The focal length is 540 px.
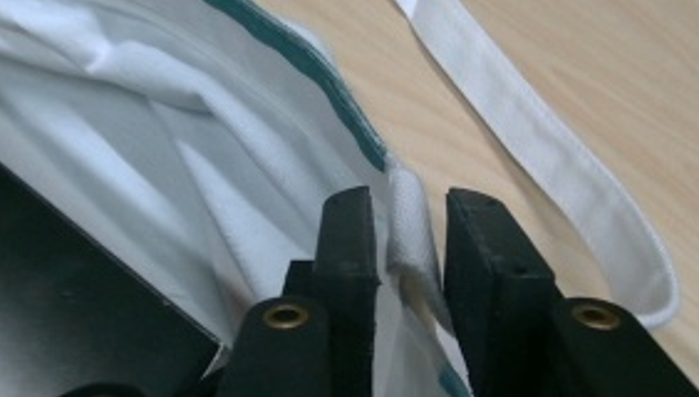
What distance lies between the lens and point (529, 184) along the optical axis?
0.733ft

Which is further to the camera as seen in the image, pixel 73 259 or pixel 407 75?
pixel 407 75

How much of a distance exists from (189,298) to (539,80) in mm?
179

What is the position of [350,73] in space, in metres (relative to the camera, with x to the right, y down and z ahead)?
(0.001, -0.055, 0.237)

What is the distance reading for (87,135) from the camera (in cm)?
20.8

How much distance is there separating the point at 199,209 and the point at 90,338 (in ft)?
0.249

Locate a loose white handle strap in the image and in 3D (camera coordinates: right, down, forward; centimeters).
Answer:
[531, 135], at (7.7, -2.7, 22.6)

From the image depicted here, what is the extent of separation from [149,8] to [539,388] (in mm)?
156

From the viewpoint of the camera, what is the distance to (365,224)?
0.091 m

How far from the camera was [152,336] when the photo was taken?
13.0 centimetres

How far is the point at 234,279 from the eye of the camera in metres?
0.188

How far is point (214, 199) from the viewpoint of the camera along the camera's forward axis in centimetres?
17.0

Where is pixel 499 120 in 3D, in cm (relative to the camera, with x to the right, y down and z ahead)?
(6.5, -3.4, 23.1)

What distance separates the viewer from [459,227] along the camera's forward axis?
3.63 inches

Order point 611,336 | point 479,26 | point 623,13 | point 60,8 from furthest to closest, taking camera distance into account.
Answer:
point 623,13
point 479,26
point 60,8
point 611,336

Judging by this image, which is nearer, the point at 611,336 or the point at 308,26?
the point at 611,336

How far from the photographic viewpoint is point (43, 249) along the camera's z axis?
0.136 meters

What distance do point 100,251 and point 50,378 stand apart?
3.1cm
